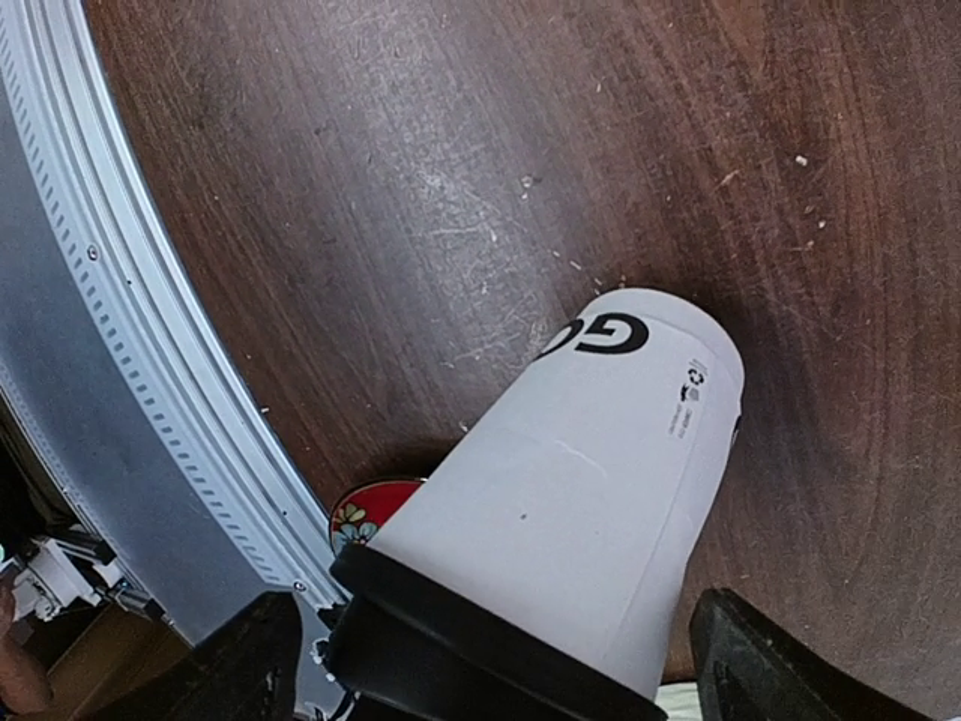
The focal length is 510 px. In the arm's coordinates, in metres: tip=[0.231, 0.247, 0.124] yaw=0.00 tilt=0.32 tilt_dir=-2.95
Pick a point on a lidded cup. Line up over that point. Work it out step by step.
Lidded cup: pixel (586, 481)
Going straight down, the gripper lands at: (587, 370)
Gap right in the picture ≈ 0.012 m
Gap up in the picture ≈ 0.025 m (measured parallel to the ground, though from here the point appears below the landing spot)
Picture right, in the arm's axes = (cos(yaw), sin(yaw)) = (cos(0.00), sin(0.00)) = (1.000, 0.000)
Picture up, in the arm's axes = (-sin(yaw), cos(yaw)) = (0.000, 1.000)
Move = gap right × picture right + gap up × picture up = 0.012 × (1.000, 0.000) + 0.025 × (0.000, 1.000) = (0.012, 0.025) m
Goal = tip + move = (0.231, 0.247) + (0.012, 0.025) = (0.243, 0.272) m
Length of the move = √(0.012² + 0.025²) = 0.028 m
Lined up already (within 0.02 m)? 0.028 ≥ 0.02, so no
